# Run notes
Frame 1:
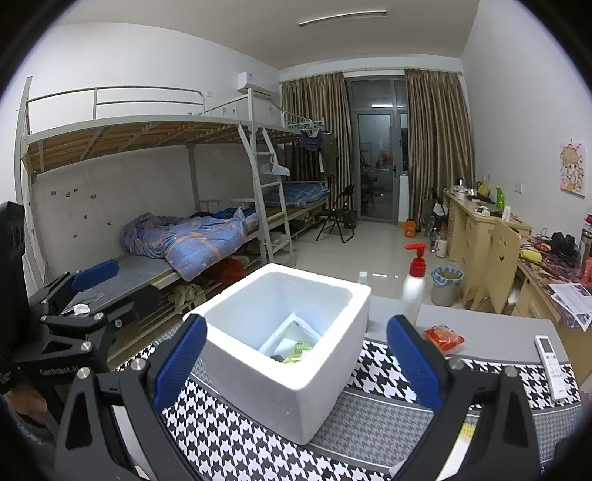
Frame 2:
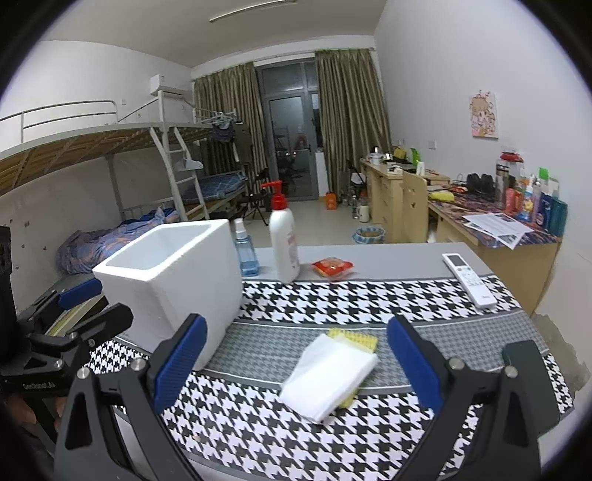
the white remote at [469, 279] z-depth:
34 cm.
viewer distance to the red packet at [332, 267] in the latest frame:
44 cm.
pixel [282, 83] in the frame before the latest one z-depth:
344 cm.
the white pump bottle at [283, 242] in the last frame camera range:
41 cm.
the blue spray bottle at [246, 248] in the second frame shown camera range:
47 cm.
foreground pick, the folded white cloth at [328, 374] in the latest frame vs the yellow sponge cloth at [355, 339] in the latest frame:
The folded white cloth.
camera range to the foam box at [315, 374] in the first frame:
16 cm.
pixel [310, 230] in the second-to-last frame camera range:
350 cm.
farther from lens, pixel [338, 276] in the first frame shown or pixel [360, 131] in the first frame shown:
Pixel [360, 131] in the first frame shown.
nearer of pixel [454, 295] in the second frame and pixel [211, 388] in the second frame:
Pixel [211, 388] in the second frame.
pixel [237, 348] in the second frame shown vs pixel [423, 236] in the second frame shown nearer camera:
Pixel [237, 348] in the second frame shown.
